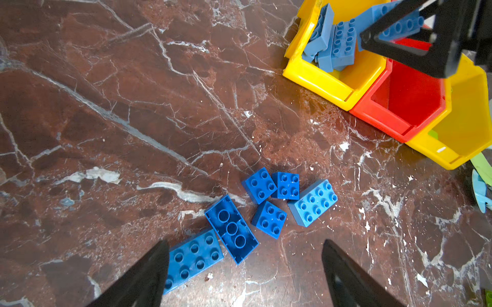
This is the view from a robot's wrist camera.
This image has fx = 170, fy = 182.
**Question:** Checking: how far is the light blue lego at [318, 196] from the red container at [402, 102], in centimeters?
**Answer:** approximately 24.7 centimeters

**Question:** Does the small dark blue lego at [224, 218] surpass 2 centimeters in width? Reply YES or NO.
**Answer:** YES

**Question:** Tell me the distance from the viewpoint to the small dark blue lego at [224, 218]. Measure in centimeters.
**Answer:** approximately 19.3 centimeters

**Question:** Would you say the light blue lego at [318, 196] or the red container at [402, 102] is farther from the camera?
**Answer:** the red container

